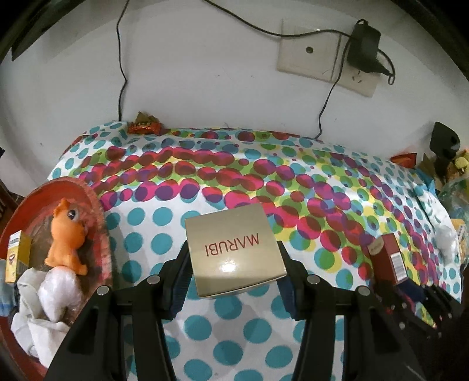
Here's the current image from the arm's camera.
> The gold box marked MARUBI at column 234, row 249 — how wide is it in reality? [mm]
43 millimetres or so.
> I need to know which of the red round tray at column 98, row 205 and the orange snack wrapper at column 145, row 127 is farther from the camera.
The orange snack wrapper.
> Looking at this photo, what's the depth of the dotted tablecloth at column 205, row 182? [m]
0.223 metres, roughly.
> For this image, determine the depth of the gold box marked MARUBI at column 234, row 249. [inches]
Depth: 3.3 inches.
